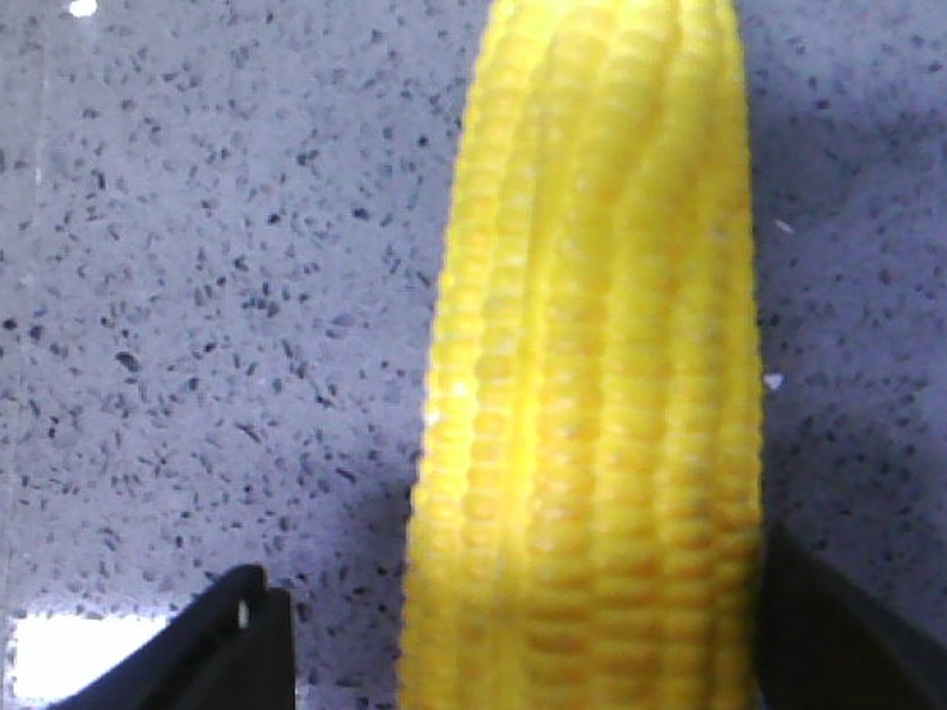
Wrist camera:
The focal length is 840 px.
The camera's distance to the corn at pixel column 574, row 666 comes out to 104 millimetres.
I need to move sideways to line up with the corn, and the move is 6 millimetres to the right.
